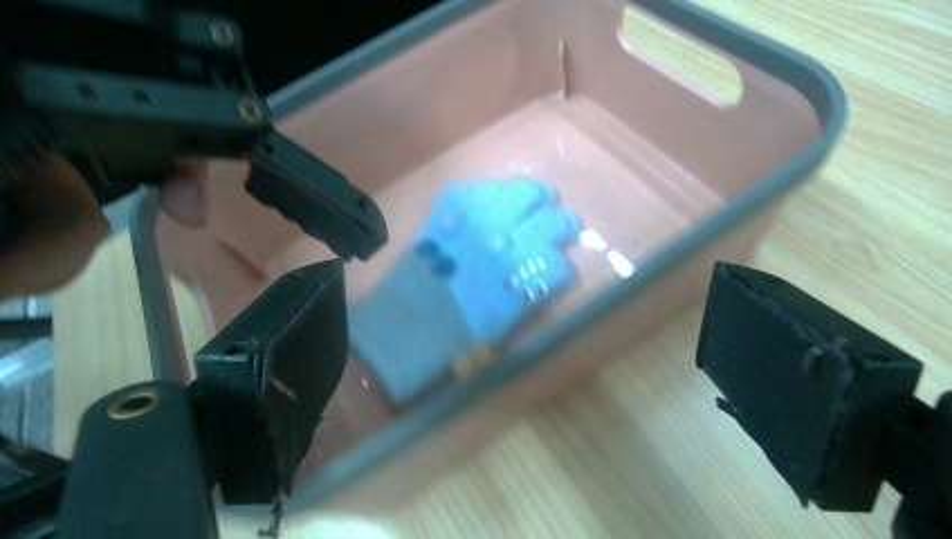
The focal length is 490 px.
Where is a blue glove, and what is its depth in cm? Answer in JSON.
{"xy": [477, 279], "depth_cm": 24.1}
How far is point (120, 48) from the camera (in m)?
0.116
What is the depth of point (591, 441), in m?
0.213
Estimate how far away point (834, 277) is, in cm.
22.8
